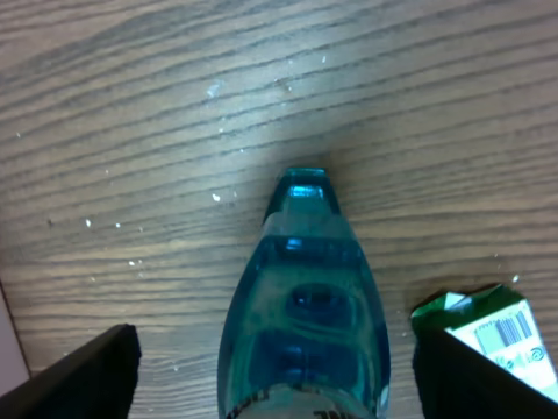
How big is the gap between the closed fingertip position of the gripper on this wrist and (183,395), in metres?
0.17

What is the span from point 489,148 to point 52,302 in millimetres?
261

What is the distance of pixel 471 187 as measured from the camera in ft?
0.65

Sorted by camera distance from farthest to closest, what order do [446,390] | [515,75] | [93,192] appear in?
[93,192], [515,75], [446,390]

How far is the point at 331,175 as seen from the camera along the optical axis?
200 mm

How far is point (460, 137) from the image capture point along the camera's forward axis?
0.19 metres

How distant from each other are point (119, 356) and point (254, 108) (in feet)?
0.46

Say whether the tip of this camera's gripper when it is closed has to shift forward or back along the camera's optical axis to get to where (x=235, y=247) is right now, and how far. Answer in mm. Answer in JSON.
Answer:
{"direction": "forward", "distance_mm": 116}

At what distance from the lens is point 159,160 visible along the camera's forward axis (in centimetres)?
20.2

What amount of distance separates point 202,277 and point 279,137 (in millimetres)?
90

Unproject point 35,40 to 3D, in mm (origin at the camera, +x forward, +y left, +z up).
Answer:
(191, 126, 88)

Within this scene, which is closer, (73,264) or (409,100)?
(409,100)

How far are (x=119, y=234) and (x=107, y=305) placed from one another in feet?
0.15

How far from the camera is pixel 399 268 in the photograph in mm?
210

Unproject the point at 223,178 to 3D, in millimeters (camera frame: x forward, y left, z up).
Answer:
(203, 30, 17)

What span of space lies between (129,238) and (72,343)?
0.268 feet

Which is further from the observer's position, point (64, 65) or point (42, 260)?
point (42, 260)

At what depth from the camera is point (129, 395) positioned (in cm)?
9.1

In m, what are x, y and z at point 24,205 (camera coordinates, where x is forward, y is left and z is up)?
(0.211, 0.145, 0.002)

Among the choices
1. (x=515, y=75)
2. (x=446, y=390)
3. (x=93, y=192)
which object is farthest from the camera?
(x=93, y=192)

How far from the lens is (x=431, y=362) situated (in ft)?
0.28

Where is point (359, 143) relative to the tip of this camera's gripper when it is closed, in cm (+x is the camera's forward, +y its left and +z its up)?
(10.1, -4.4, 6.8)

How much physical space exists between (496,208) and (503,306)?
5.0 cm

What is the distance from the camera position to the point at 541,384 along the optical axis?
0.624ft

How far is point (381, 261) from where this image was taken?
0.686ft

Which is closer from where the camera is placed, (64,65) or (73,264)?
(64,65)

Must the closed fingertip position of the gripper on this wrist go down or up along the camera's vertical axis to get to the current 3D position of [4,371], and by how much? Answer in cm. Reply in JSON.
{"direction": "down", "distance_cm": 6.1}
